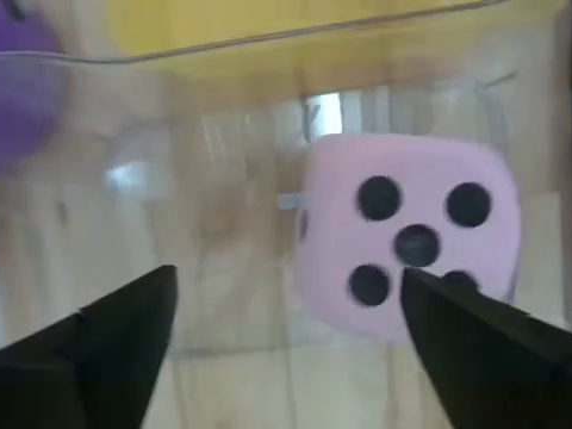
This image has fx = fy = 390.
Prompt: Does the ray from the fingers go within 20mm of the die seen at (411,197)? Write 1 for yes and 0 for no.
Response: 0

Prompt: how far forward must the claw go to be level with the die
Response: I'd say 34mm.

